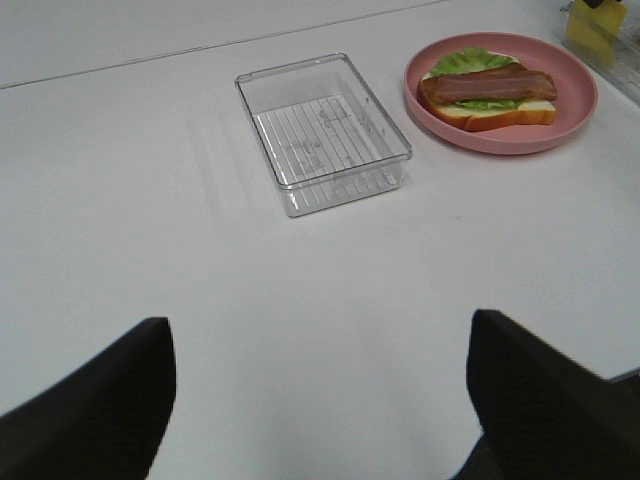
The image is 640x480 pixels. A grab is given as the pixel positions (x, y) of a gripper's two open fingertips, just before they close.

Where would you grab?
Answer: [[355, 130], [397, 120]]

